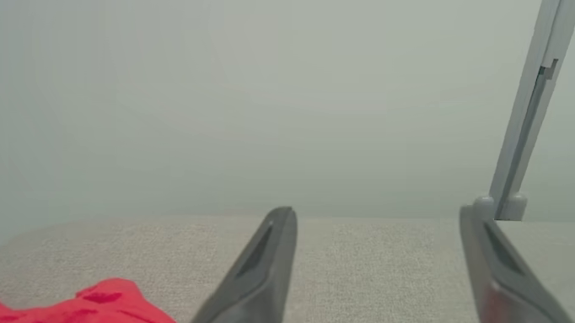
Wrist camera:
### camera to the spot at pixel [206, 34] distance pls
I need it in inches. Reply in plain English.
Approximately 25.4 inches.

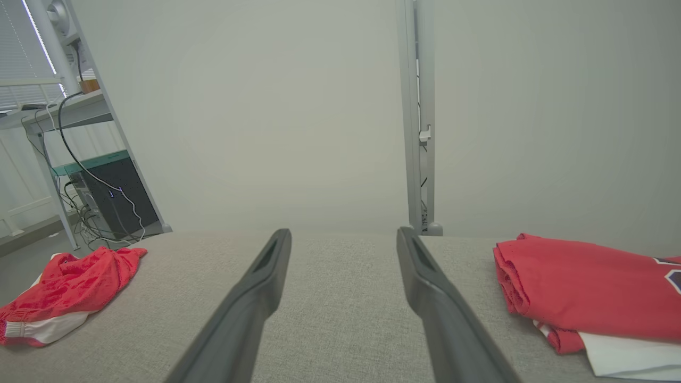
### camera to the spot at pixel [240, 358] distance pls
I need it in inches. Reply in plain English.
Approximately 2.5 inches.

